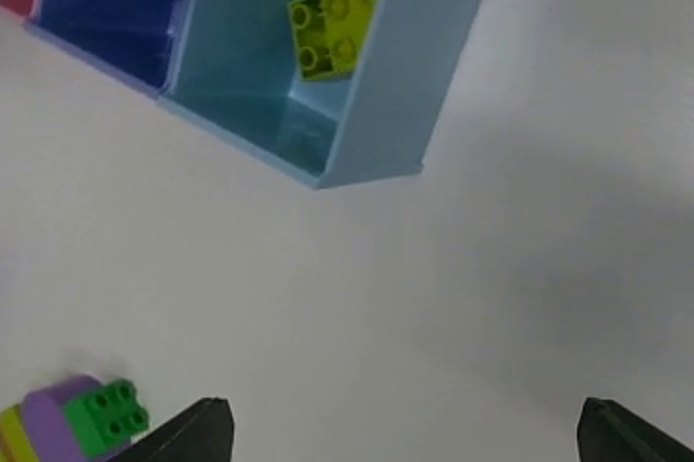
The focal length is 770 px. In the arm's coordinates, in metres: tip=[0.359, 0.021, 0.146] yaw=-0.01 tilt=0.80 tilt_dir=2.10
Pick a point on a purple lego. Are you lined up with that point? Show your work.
Purple lego: pixel (49, 433)
Spot straight below the gripper: (604, 291)
Offset right in the image: about -0.290 m
Offset up in the image: about -0.097 m
Image right, in the arm's axes = (cos(yaw), sin(yaw)) = (cos(-0.01), sin(-0.01)) = (1.000, -0.010)
Image up, in the arm's axes = (-sin(yaw), cos(yaw)) = (0.010, 1.000)
Move = offset right * image right + offset up * image up = -0.290 * (1.000, -0.010) + (-0.097) * (0.010, 1.000) = (-0.291, -0.094) m
Goal = tip + move = (0.359, 0.021) + (-0.291, -0.094) = (0.068, -0.073) m
Distance to move = sqrt((-0.291)^2 + (-0.094)^2) = 0.306 m
Lined up (within 0.02 m)? 0.306 >= 0.02, so no
